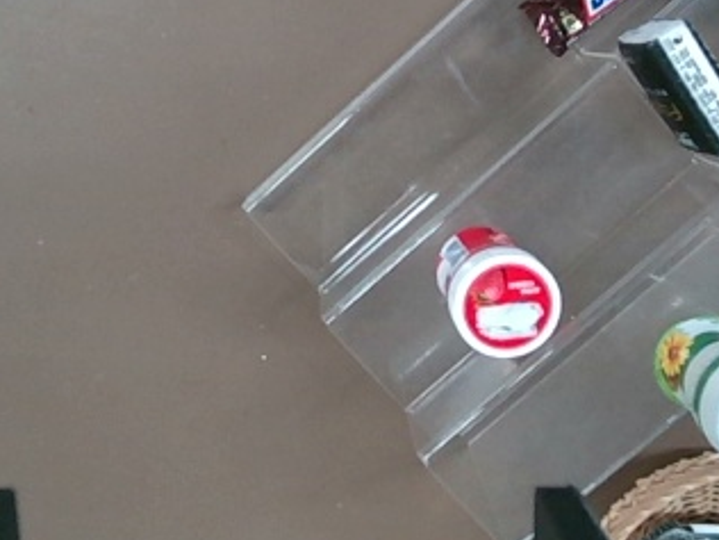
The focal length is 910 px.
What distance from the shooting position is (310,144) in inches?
23.04

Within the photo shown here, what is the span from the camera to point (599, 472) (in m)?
0.559

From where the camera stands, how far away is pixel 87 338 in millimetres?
617

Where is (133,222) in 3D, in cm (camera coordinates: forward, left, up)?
(59.9, 15.1, 3.2)

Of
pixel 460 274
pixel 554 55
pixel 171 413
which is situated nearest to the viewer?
pixel 460 274

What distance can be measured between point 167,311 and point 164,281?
0.021 metres

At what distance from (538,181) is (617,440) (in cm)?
16.8

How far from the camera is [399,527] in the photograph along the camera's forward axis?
2.138ft

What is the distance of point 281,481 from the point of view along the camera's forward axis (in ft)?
2.109

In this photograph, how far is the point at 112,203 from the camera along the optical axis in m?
0.595

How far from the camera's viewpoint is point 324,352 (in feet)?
2.038

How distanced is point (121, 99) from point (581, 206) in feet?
1.019

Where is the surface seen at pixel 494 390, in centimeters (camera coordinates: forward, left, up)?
(54.4, -8.0, -7.1)

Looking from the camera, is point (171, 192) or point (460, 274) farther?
point (171, 192)

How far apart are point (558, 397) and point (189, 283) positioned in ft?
0.816

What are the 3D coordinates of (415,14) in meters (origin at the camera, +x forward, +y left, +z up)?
(0.571, -0.036, 0.164)

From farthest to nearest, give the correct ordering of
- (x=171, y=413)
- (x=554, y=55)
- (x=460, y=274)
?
(x=171, y=413), (x=554, y=55), (x=460, y=274)

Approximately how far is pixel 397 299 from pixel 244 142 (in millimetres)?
144

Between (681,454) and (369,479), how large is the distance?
0.709 feet

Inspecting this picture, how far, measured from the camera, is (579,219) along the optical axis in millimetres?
601

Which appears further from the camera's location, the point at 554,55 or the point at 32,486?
the point at 32,486

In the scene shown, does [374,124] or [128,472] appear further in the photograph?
[128,472]

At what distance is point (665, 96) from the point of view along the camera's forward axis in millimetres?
450
